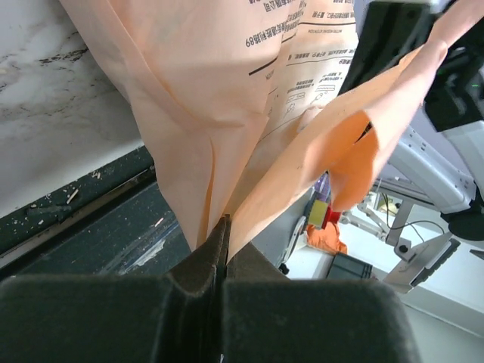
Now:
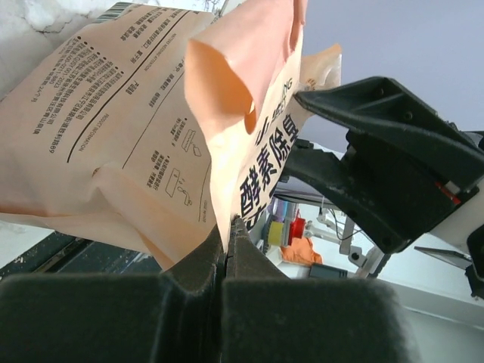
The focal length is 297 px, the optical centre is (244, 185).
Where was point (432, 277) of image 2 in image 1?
[463, 287]
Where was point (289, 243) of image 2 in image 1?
[323, 227]
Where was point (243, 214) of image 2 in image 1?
moved
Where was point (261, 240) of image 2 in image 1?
[303, 217]
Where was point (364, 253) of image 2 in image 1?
[412, 248]
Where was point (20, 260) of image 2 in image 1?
[97, 176]
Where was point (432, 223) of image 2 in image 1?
out of view
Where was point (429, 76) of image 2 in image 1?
out of view
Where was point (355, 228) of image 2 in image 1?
[408, 220]
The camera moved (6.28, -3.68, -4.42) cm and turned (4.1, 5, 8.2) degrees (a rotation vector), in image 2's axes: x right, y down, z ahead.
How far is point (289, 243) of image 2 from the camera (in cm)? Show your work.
In image 1: (323, 227)
Lens distortion: small
Corrected for the turn = (323, 227) rotated by (-4.1, -5, -8.2) degrees = (303, 238)
Shift in x = 303 - 289 = 14 px
Pixels from centre = 303 - 244 = 59 px
Depth = (focal length · move right - pixels from centre · move ahead) / shift = (297 · 6.28 - 59 · (-4.42)) / 14 = (1865.16 - (-260.78)) / 14 = 2125.94 / 14 = 151.9 cm
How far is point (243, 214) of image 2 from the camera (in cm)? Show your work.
In image 1: it moved, so can't triangulate
Estimated depth ≈ 15.6 cm
